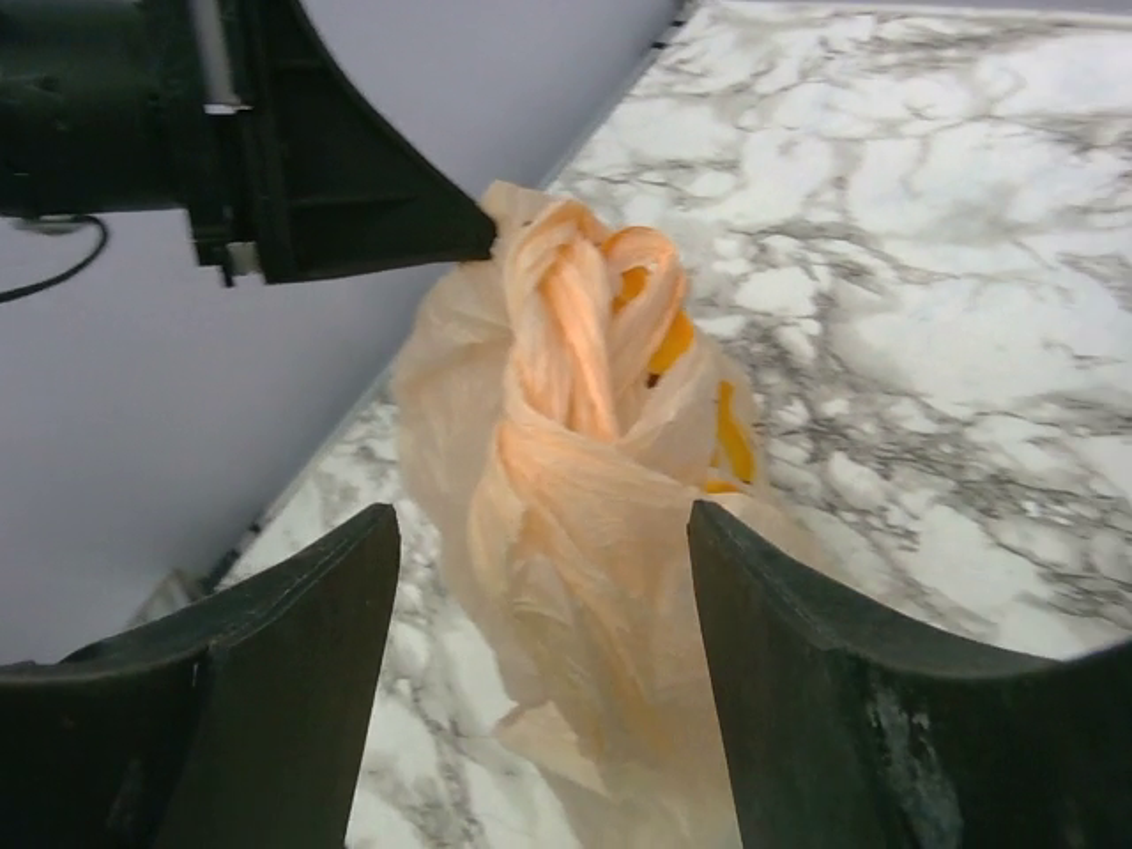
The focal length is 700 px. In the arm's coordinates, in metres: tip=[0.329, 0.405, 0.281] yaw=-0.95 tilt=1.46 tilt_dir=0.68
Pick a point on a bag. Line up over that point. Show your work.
Bag: pixel (669, 345)
Spot straight below the gripper: (567, 539)
Error right in the image ≈ 0.017 m
Error up in the image ≈ 0.077 m
Image right, in the arm's axes = (cos(yaw), sin(yaw)) = (cos(-0.95), sin(-0.95)) = (0.582, -0.813)
Image up, in the arm's axes = (-sin(yaw), cos(yaw)) = (0.813, 0.582)
Move = error right · image right + error up · image up = 0.017 · (0.582, -0.813) + 0.077 · (0.813, 0.582) = (0.072, 0.031) m
Target = tip + move = (0.329, 0.405) + (0.072, 0.031) = (0.401, 0.436) m
Length of the move = √(0.072² + 0.031²) = 0.078 m
Already lined up (within 0.02 m)? 0.078 ≥ 0.02, so no
